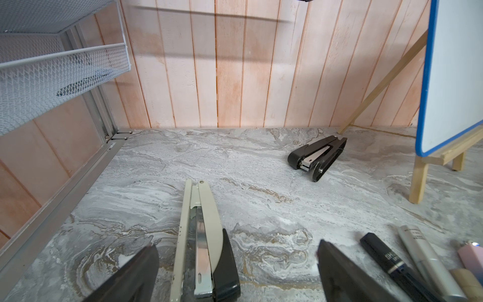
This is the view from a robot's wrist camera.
remaining stroke from fingertips to the beige stapler at [201, 235] (mm) ... 72
left or right from the gripper to the beige stapler at [201, 235] ... left
